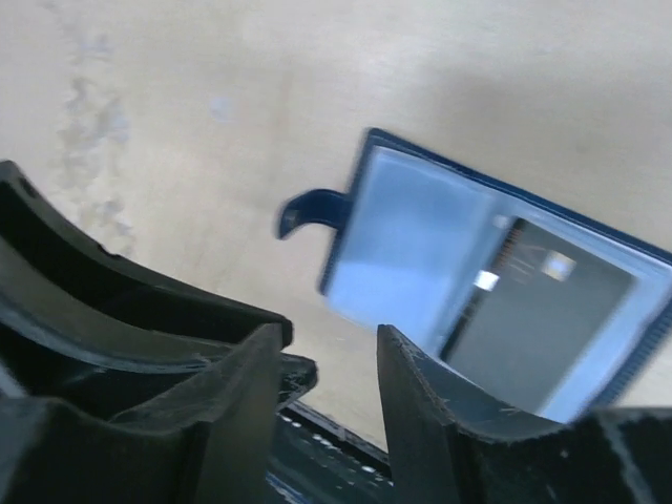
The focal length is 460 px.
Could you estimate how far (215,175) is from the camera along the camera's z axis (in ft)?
1.005

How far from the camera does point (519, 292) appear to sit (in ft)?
0.699

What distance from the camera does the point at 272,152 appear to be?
276 mm

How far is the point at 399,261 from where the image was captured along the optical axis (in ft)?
0.771

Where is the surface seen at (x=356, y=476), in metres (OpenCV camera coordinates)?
(0.014, 0.149, 0.300)

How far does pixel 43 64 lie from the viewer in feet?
1.257

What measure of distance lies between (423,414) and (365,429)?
0.233m

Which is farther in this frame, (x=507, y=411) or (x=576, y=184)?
(x=576, y=184)

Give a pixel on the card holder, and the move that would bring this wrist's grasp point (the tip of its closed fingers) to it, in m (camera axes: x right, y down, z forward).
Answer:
(404, 252), offset (0.038, -0.028, 0.084)

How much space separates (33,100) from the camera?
40.7 cm

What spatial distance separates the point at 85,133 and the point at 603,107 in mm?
371

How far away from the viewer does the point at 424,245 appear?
22.6 cm

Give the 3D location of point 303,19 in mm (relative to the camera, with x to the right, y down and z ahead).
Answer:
(-17, -124, 243)

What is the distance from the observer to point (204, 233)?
326mm

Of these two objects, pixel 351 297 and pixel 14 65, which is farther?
pixel 14 65

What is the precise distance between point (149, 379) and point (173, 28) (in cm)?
25.1

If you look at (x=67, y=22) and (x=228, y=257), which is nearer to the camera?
(x=228, y=257)

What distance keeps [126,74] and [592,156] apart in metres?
0.308
